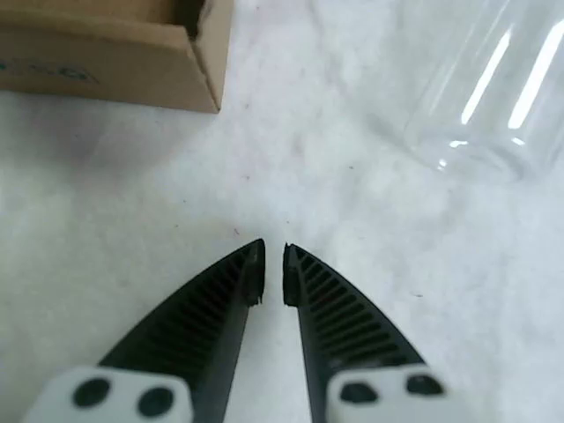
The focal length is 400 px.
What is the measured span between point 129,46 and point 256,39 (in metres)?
0.07

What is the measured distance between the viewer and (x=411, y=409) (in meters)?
0.07

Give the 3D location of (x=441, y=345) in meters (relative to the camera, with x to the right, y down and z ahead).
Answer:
(0.059, 0.049, 0.143)

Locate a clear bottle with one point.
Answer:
(485,98)

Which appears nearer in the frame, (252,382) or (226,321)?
(226,321)

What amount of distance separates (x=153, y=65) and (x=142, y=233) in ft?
0.21

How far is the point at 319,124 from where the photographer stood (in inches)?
5.96

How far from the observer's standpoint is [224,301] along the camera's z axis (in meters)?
0.10

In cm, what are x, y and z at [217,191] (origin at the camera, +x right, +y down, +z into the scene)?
(-2.2, -0.5, 14.8)

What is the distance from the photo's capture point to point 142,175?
0.488ft

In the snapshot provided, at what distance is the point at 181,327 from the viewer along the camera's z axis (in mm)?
94

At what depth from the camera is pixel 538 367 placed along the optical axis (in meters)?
0.14

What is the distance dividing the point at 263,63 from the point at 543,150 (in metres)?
0.11

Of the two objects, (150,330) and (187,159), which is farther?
(187,159)

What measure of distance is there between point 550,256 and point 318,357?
108mm

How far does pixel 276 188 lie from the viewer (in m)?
0.15

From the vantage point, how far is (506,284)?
0.477 ft

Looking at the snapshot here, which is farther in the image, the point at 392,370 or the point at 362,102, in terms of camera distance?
the point at 362,102
